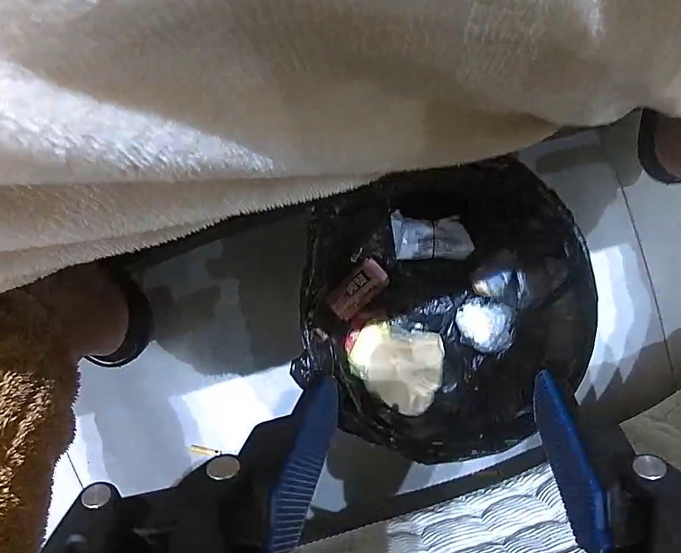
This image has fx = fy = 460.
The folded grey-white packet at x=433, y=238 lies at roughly 45 centimetres from the camera.
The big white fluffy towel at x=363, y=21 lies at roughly 7 centimetres from the camera.
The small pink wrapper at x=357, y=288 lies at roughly 45 centimetres from the camera.
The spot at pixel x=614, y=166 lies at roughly 48 centimetres from the camera.
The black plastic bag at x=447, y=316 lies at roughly 45 centimetres from the camera.
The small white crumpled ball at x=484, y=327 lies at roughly 45 centimetres from the camera.
